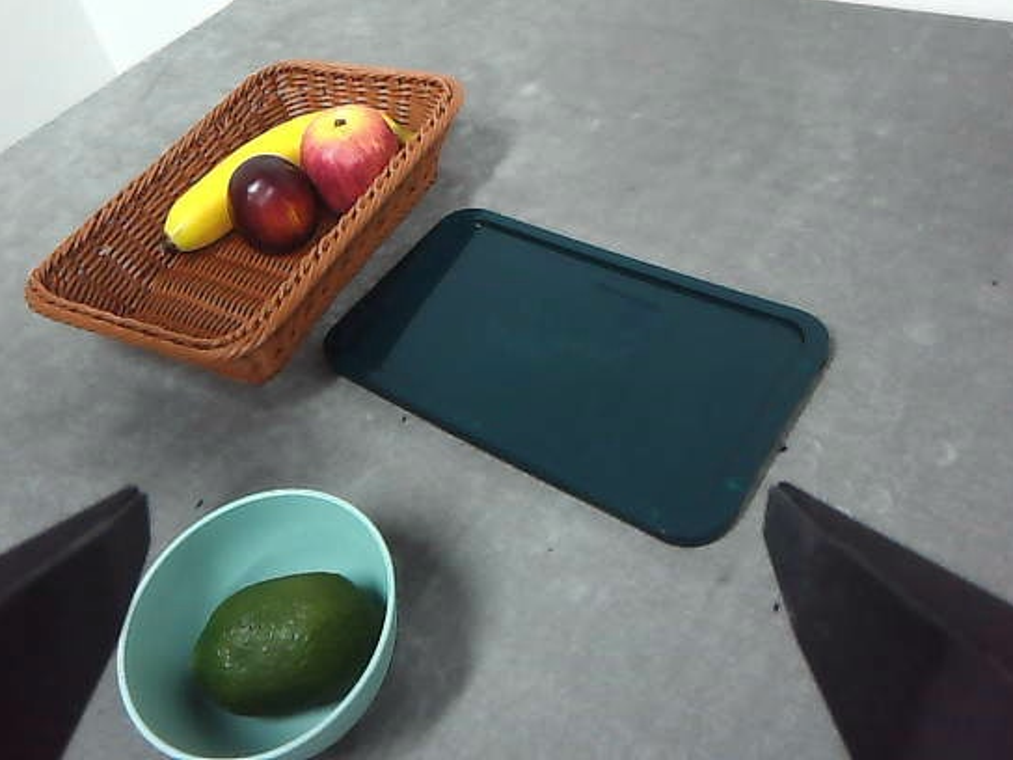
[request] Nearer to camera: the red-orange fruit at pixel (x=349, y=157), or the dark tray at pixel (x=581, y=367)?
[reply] the dark tray
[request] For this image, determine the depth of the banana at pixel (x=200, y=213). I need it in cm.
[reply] 59.2cm
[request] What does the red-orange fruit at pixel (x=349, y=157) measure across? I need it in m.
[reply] 0.070m
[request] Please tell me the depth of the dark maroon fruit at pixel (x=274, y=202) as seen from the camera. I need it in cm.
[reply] 56.5cm
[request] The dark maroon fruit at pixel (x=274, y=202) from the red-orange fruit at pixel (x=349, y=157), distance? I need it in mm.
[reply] 59mm
